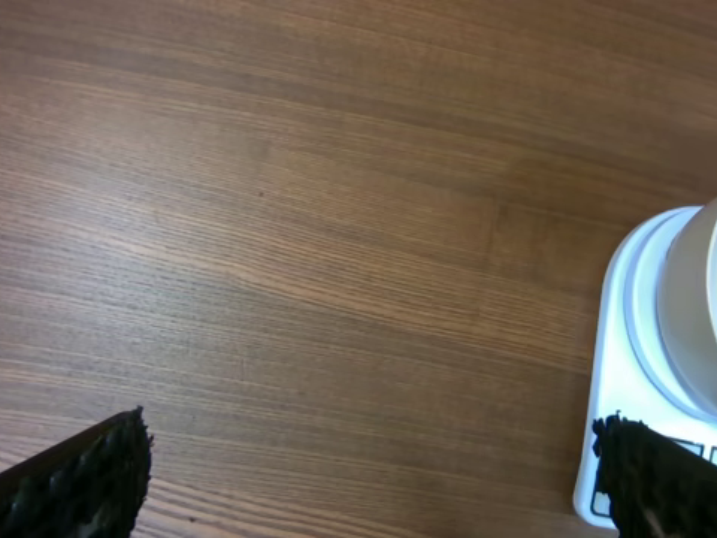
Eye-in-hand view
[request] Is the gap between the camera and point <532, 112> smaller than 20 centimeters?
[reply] no
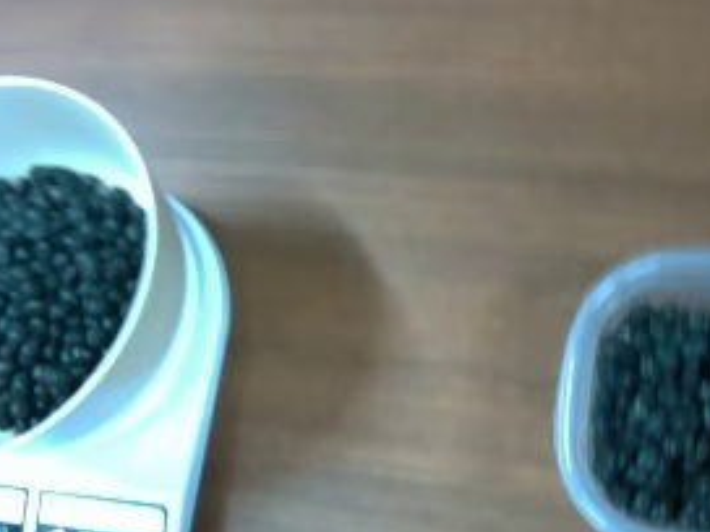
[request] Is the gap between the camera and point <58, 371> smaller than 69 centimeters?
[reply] yes
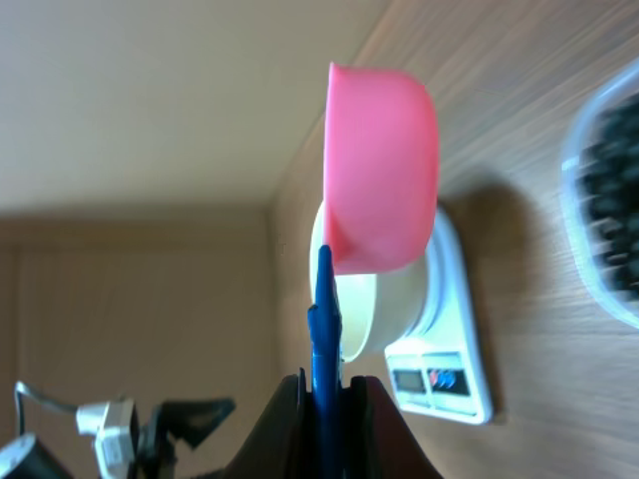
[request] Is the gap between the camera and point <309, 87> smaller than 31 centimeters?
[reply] no
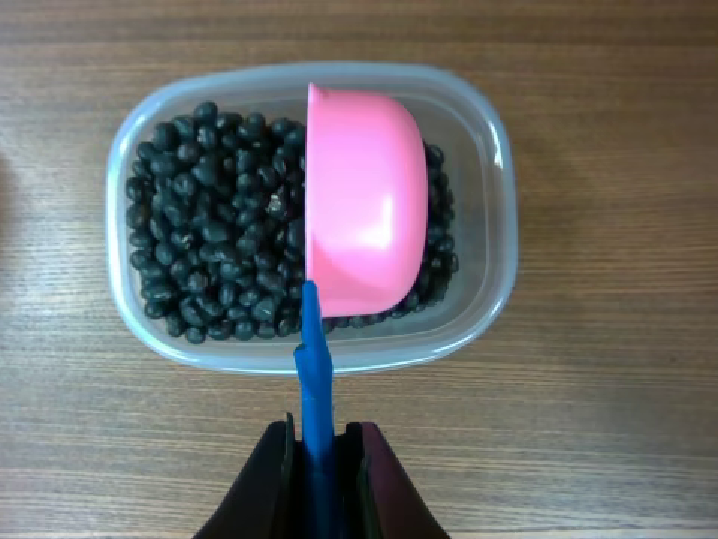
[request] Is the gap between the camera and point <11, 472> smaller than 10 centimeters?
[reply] no
